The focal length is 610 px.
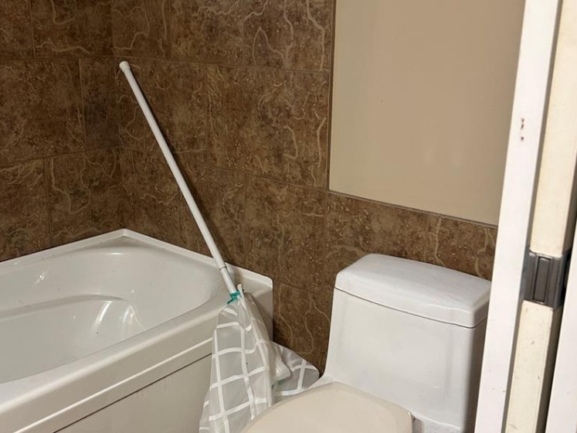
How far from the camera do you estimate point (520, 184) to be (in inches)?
23.7

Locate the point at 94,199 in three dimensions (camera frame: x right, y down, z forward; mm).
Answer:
(-755, -68, 2351)

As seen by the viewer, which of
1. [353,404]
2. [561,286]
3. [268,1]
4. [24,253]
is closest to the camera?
[561,286]

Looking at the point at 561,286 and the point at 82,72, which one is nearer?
the point at 561,286

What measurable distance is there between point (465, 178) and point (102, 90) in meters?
1.43

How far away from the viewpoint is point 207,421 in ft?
5.62

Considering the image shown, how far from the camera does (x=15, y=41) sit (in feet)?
6.56

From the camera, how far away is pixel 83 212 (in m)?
2.32

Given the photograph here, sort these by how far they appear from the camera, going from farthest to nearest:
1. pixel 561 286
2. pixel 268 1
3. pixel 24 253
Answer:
pixel 24 253
pixel 268 1
pixel 561 286

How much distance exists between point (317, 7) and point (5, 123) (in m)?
1.12

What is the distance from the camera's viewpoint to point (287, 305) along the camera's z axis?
1.99m

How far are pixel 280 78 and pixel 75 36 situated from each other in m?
0.86

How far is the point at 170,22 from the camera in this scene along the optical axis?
2.05 m

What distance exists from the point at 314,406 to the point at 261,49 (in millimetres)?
1037

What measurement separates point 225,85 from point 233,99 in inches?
2.1

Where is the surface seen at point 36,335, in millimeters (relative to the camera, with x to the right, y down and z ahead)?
(-872, 410, 2085)

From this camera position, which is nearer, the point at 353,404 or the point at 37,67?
the point at 353,404

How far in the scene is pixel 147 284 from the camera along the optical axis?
2258mm

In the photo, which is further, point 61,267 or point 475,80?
point 61,267

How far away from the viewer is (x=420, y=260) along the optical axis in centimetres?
165

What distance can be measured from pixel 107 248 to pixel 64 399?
0.91 meters

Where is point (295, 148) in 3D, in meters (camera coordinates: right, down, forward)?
(0.02, -0.21, 1.82)

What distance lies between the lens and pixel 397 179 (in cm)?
164
